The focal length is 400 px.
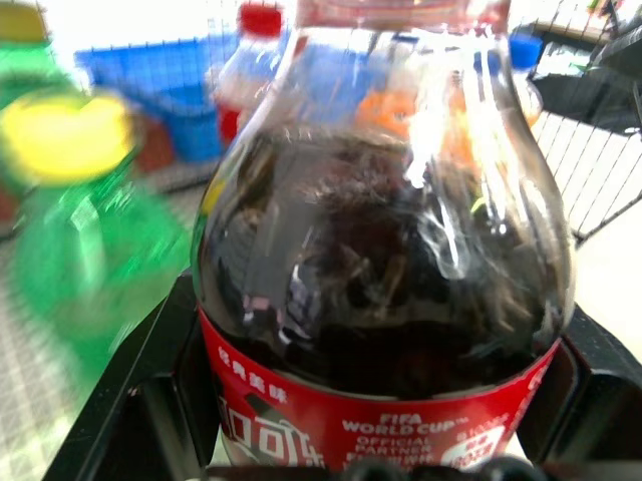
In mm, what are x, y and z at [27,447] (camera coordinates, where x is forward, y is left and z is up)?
(184, 138, -97)

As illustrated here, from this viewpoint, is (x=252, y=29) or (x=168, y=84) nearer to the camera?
(x=252, y=29)

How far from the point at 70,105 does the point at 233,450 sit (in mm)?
95

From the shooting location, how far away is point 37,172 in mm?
101

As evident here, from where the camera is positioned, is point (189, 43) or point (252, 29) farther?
point (189, 43)

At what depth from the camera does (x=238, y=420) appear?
0.210ft

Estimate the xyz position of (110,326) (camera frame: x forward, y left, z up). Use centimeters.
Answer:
(12.0, 6.4, -2.6)

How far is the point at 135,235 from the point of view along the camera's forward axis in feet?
0.399

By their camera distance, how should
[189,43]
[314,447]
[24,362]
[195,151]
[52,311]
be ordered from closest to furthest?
[314,447], [52,311], [24,362], [195,151], [189,43]

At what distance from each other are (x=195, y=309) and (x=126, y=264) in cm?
6.2

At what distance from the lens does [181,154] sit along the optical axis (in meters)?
0.371

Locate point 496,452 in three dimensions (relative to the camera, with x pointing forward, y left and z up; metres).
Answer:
(0.063, -0.028, -0.034)

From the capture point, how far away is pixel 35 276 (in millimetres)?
110

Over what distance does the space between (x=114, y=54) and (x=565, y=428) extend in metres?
0.614

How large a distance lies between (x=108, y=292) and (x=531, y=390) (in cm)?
11.1

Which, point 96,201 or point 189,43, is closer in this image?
point 96,201

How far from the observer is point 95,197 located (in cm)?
11.3

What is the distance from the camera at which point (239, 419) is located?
0.209ft

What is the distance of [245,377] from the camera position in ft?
0.190

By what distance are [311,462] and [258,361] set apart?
0.019 metres

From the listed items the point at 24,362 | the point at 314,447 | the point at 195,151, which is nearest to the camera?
the point at 314,447

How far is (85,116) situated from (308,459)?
99 mm

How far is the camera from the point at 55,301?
0.112 m
